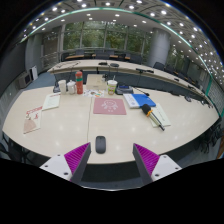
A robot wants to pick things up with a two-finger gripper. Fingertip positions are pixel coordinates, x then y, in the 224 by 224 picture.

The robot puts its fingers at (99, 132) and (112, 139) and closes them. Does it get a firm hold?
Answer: No

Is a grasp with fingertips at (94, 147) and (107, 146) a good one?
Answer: Yes

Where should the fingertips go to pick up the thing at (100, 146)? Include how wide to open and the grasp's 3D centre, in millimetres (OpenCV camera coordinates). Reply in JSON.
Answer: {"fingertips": [[93, 144], [107, 144]], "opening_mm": 78, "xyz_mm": [-65, 186, 466]}

